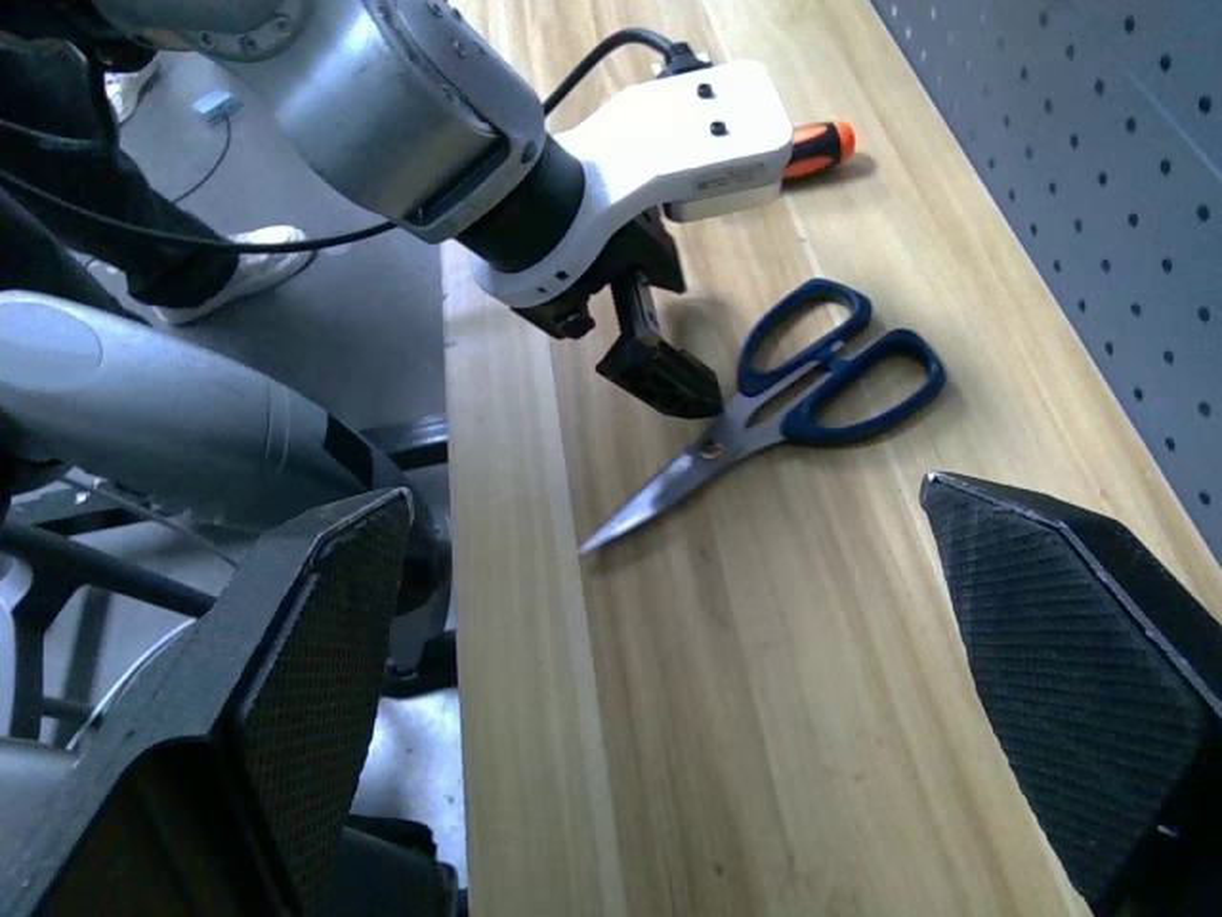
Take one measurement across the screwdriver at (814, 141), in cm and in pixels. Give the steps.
True size: about 2.3 cm
Opposite edges: (810, 125), (822, 169)
Size in the image = sqrt((822 - 810)^2 + (169 - 125)^2) = 46 px
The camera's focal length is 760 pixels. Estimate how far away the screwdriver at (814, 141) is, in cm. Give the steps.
Depth = focal length * true size / size in the image = 760 * 2.3 / 46 = 38.0 cm
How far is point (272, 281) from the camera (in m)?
1.39
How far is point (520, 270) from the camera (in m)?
0.28
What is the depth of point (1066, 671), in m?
0.07
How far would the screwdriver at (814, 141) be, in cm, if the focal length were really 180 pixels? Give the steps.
Depth = focal length * true size / size in the image = 180 * 2.3 / 46 = 9.0 cm
